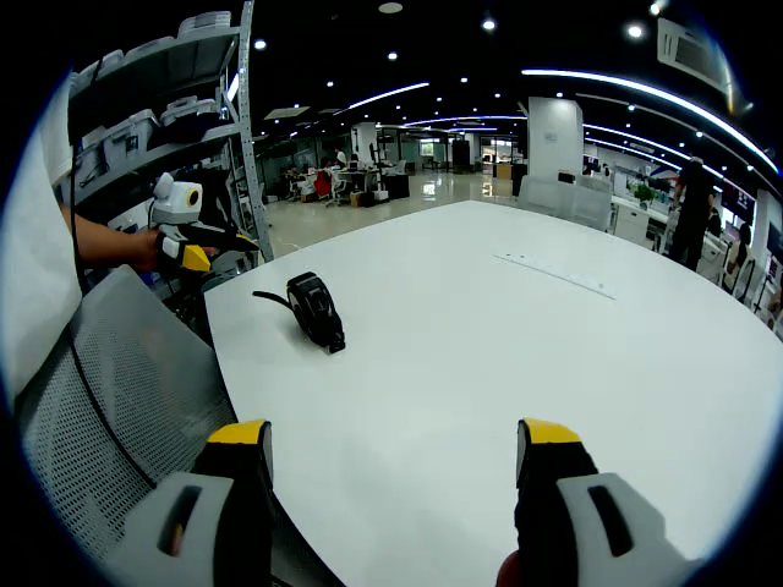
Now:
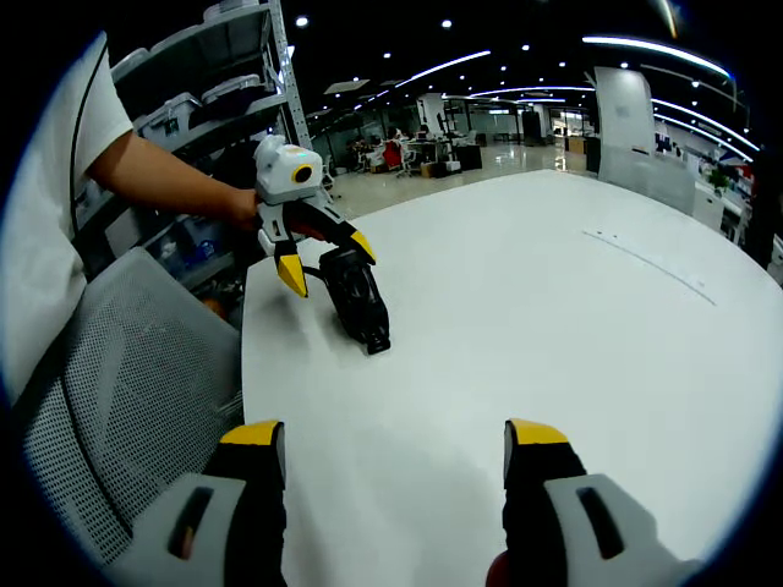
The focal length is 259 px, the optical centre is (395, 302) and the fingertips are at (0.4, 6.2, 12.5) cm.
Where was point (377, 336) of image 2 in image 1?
[336, 339]
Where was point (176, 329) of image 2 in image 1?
[158, 342]
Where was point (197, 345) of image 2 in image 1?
[175, 357]
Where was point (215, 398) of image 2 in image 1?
[193, 405]
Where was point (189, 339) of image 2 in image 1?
[167, 351]
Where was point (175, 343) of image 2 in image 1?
[157, 355]
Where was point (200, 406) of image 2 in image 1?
[179, 413]
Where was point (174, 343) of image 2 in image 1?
[156, 355]
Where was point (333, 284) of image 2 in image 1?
[300, 300]
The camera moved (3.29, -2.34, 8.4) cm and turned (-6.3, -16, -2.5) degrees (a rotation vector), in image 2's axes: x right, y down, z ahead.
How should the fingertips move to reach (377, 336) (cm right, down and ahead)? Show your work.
Match in image 1: (336, 339)
Lens distortion: too large to triangulate
Estimated depth ~ 25.5 cm
Right of the camera = (x - centre x) * depth / focal length = (377 - 395) * 25.5 / 259 = -1.8 cm
Down from the camera = (y - centre y) * depth / focal length = (336 - 302) * 25.5 / 259 = 3.3 cm
From the fingertips = (right, down, depth) - fingertips = (-1.8, 3.3, 25.5) - (0.4, 6.2, 12.5) = (-2.2, -2.9, 13.0) cm
Between the fingers? no
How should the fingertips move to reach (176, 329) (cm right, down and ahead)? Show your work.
Match in image 1: (158, 342)
Lens distortion: large, but it mostly cancels out here
With the camera's turn undone = (158, 342) rotated by (6.3, 16, 2.5) degrees = (267, 302)
Shift in x = 267 - 176 = 91 px
Pixels from centre = 267 - 395 = -128 px
Depth = (focal length * move right - pixels from centre * move ahead) / shift = (259 * 3.29 - (-128) * 8.4) / 91 = (852.11 - (-1075.2)) / 91 = 1927.31 / 91 = 21.2 cm
Right of the camera ~ -24.5 cm
Down from the camera ~ 3.0 cm
From the fingertips = (right, down, depth) - fingertips = (-24.5, 3.0, 21.2) - (0.4, 6.2, 12.5) = (-24.9, -3.2, 8.7) cm
Between the fingers? no
